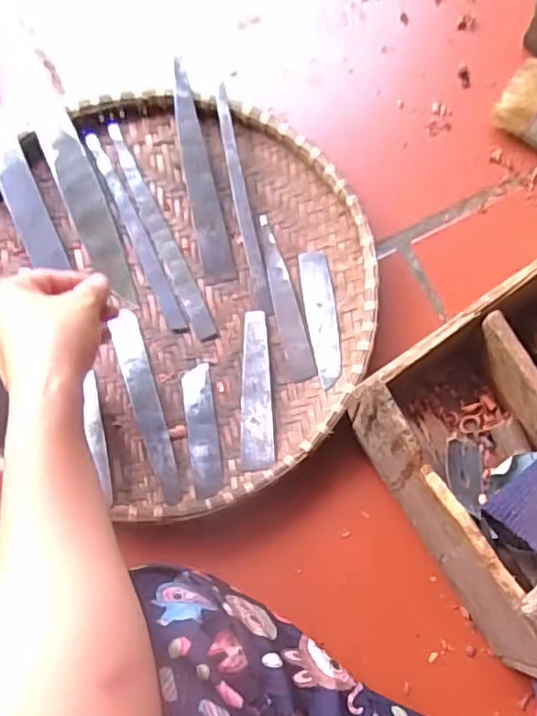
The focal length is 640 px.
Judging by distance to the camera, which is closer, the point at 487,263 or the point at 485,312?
the point at 485,312

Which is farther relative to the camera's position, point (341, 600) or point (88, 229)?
point (88, 229)

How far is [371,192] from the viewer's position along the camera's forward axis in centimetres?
56.6

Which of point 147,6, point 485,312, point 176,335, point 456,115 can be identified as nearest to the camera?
point 485,312

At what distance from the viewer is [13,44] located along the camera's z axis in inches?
24.70

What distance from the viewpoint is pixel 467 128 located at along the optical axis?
0.574 meters

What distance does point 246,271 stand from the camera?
53.9 cm

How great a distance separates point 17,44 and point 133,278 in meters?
0.231

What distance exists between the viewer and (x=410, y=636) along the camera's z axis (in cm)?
42.8

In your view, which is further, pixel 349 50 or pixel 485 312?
pixel 349 50

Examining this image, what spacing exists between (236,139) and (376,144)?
4.46 inches

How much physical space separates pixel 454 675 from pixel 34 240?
465 millimetres

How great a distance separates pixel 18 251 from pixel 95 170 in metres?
0.089

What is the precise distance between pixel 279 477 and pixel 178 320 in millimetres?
157

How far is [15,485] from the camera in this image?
331 millimetres

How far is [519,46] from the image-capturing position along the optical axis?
23.34 inches

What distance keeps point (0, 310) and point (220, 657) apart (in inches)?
9.46

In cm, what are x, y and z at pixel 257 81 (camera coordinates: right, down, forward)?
(-0.5, -21.5, 60.3)

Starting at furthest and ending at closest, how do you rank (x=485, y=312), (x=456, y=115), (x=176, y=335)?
(x=456, y=115), (x=176, y=335), (x=485, y=312)

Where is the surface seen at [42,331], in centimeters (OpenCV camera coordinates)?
(-12.6, -0.9, 38.5)

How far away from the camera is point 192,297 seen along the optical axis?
0.537 m

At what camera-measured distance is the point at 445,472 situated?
40.7 centimetres

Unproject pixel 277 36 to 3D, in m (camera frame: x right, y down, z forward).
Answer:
(0.012, -0.254, 0.620)
